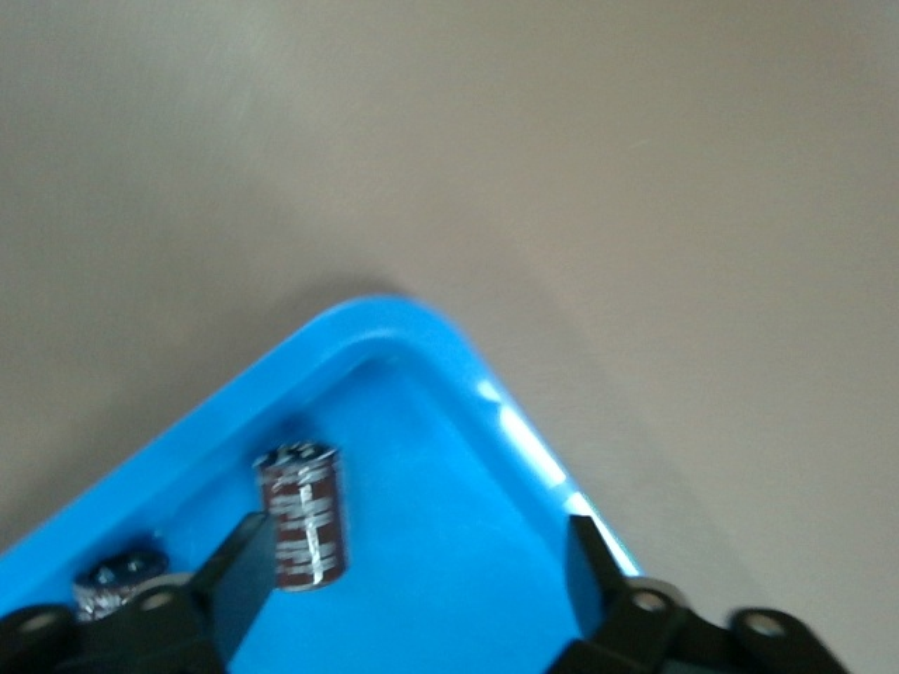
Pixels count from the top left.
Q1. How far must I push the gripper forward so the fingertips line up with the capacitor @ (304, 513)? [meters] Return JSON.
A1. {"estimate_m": 0.017}

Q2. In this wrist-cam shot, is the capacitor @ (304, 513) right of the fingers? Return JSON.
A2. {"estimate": false}

